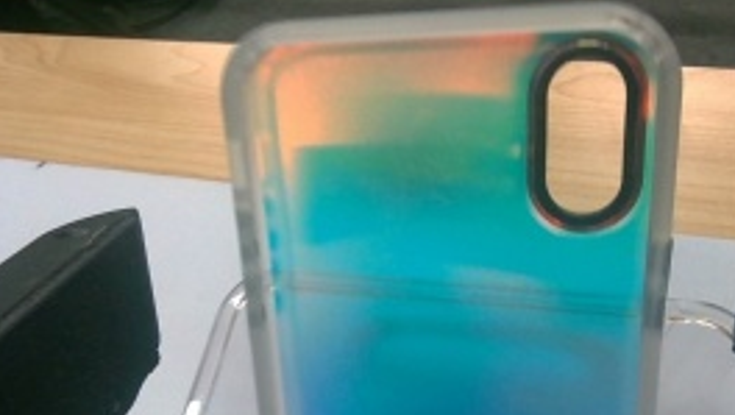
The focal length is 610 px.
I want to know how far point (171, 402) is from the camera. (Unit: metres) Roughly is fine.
I'd estimate 0.19 metres.
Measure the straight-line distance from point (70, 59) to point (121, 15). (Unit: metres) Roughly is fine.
The distance is about 1.26 metres.
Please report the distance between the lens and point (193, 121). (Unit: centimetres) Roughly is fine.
Around 30 centimetres.
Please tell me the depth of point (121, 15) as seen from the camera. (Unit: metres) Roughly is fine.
1.48 metres or so.
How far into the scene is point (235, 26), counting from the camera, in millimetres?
It's 1508 millimetres away.
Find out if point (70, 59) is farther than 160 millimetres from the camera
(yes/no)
Yes
